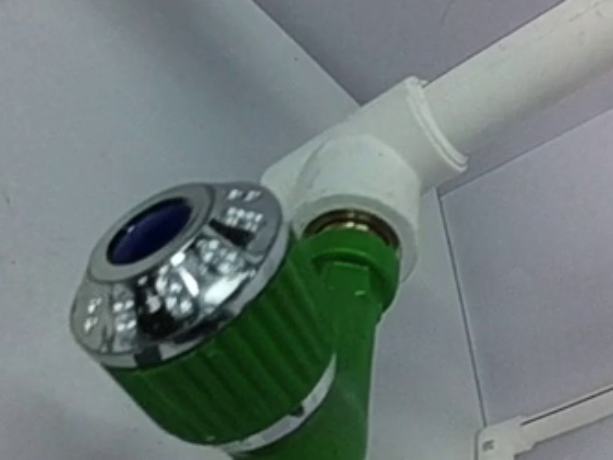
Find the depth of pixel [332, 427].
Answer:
approx. 4.5 in
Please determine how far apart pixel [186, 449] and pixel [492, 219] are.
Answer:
approx. 22.7 in
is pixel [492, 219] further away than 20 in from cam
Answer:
yes
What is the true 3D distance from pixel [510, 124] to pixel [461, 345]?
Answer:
approx. 18.4 in
